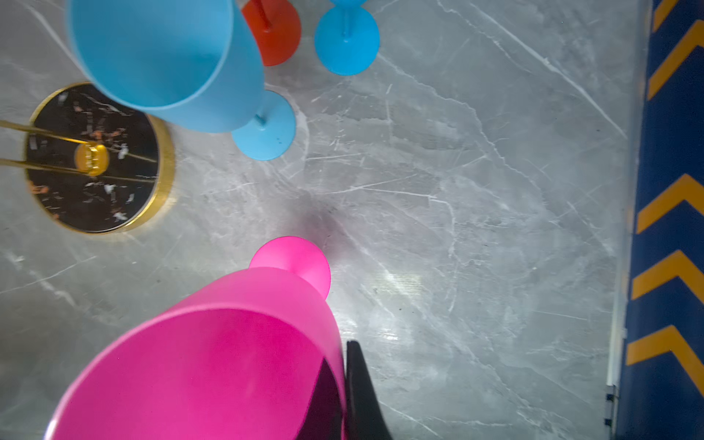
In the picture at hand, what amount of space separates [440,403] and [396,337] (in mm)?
91

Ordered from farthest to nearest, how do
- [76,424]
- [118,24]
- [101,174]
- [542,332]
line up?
[542,332] > [101,174] > [118,24] > [76,424]

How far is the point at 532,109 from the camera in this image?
0.283 metres

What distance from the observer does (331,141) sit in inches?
11.27

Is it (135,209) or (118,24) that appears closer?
(118,24)

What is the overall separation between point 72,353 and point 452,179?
49.1 cm

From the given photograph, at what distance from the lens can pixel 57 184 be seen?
27.0 cm

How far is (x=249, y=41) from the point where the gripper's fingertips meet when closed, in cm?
15.9

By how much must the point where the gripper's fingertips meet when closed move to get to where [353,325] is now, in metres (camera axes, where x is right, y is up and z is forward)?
(0.012, -0.074, 0.197)

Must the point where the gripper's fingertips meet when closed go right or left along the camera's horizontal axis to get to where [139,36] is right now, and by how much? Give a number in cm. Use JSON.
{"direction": "left", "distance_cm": 12.4}

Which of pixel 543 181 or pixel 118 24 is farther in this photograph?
pixel 543 181

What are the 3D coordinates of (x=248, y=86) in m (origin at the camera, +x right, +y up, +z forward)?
(-0.058, 0.073, 0.152)

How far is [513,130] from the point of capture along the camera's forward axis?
0.284 metres

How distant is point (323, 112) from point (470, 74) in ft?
0.569

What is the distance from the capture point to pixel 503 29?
281 mm

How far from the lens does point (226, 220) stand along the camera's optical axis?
0.290 meters

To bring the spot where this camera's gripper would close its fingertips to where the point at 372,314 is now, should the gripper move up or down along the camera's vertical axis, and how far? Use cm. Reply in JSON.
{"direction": "down", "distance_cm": 6.1}

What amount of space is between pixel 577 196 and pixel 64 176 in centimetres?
57.6

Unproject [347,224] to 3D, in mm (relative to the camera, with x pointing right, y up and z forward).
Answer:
(5, -12, 288)

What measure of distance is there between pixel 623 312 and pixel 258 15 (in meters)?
0.542

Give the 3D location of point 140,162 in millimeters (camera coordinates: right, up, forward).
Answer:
(-220, 51, 268)

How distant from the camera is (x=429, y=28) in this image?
0.926 ft

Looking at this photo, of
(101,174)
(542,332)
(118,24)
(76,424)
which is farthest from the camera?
(542,332)

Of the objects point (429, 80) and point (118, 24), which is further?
point (429, 80)

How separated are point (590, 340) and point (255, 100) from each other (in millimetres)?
428

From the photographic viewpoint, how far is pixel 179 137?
28.7 centimetres

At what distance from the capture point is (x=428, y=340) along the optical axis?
0.955 feet
